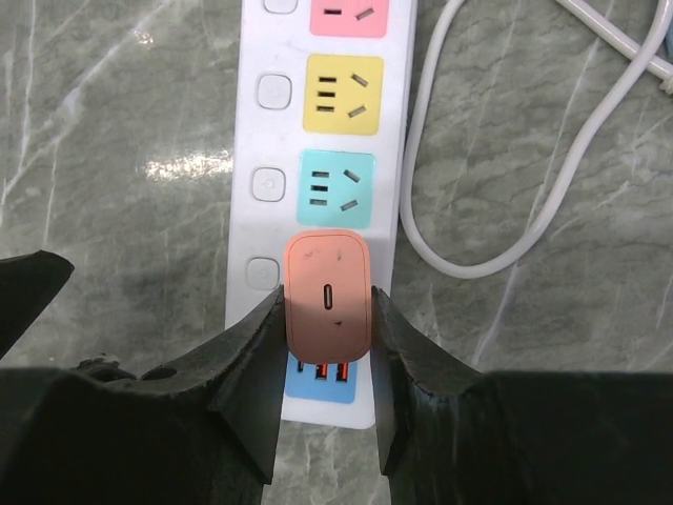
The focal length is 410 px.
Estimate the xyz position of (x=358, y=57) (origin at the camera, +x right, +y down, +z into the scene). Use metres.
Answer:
(0.006, -0.084, 0.180)

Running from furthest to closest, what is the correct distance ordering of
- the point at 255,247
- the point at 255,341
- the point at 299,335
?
1. the point at 255,247
2. the point at 299,335
3. the point at 255,341

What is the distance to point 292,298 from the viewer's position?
130mm

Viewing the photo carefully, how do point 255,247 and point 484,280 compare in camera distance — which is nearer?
point 255,247

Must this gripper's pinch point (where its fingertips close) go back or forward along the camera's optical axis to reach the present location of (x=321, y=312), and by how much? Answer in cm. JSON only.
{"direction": "back", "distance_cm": 1.8}

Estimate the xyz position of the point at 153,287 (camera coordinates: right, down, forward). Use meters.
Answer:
(-0.109, 0.021, 0.234)

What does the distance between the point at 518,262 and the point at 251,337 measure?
0.16m

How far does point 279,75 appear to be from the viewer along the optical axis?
185 millimetres

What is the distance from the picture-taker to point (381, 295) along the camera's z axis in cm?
14.1

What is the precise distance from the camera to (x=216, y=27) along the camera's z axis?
21.5 cm

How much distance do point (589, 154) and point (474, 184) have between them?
0.06 metres

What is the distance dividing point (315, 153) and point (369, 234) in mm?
44

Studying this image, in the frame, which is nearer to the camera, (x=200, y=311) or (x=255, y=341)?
(x=255, y=341)

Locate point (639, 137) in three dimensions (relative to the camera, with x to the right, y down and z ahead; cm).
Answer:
(14.5, -5.5, 20.0)

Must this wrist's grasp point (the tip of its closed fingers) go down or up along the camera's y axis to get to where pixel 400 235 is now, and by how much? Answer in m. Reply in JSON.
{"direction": "up", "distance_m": 0.026}

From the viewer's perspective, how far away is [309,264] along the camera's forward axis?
0.425ft

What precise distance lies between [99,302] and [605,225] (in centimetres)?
27.9

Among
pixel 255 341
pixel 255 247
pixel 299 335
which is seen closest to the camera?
pixel 255 341

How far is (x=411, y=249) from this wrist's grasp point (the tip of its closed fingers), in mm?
81

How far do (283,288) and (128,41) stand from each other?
175mm

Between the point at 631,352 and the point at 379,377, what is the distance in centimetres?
16.5

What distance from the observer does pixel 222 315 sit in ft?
0.76

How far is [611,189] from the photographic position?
20.4cm

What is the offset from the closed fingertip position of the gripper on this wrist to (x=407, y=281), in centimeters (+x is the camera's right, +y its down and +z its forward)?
(3.9, -0.2, 7.0)

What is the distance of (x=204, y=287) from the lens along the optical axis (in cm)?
23.1

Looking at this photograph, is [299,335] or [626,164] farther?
[626,164]

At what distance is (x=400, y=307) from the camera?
221 mm
